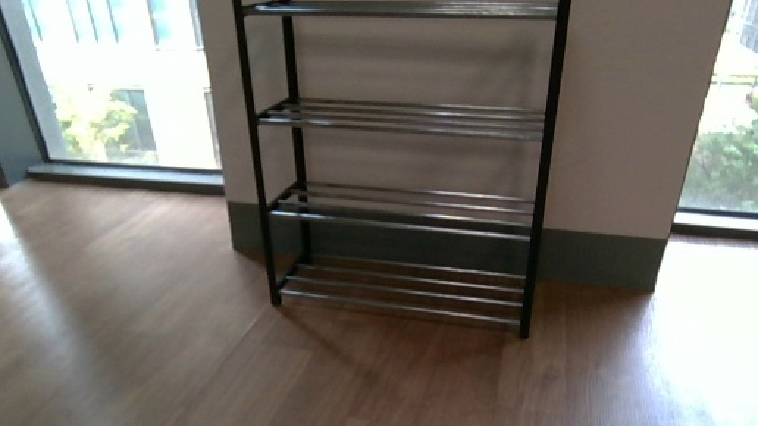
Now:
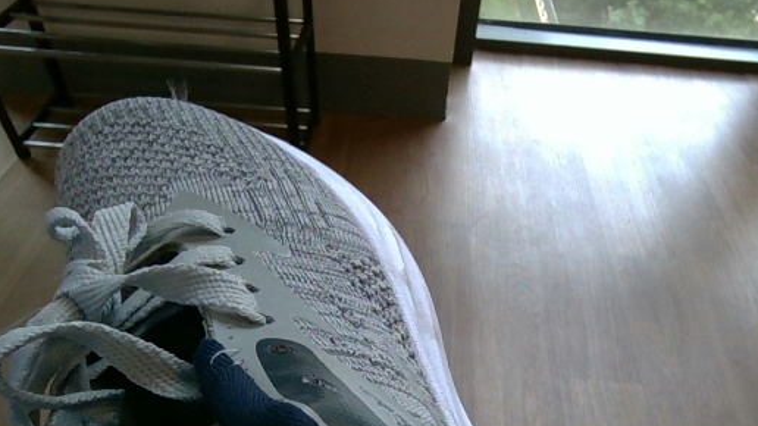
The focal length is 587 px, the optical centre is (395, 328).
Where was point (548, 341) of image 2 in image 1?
out of view
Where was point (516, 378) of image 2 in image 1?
out of view
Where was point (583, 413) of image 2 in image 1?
out of view
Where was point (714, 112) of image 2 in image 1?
out of view
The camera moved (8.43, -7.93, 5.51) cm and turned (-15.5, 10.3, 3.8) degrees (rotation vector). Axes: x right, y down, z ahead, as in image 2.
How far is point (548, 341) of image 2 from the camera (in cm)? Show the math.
Same point in image 1: out of view, so can't triangulate
Estimated depth ≈ 80.1 cm
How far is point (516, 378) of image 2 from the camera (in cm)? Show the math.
Same point in image 1: out of view, so can't triangulate
Estimated depth ≈ 75.6 cm
